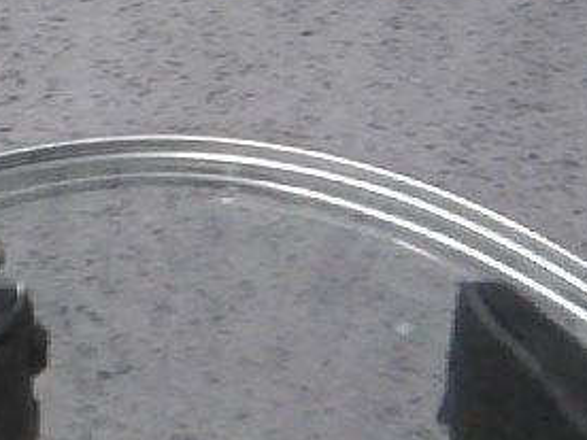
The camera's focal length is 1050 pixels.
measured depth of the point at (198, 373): 8.3 inches
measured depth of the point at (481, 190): 9.9 inches
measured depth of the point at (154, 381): 8.2 inches
